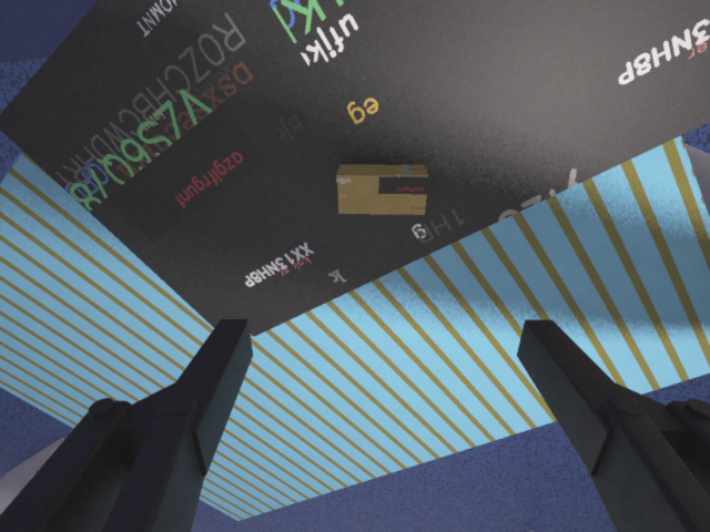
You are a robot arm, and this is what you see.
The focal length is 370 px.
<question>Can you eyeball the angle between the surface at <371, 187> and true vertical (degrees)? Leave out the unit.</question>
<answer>90</answer>
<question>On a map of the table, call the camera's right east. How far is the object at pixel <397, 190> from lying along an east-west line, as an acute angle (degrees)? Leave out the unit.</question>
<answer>2</answer>
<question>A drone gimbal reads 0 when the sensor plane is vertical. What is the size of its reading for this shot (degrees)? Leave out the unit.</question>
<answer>56</answer>
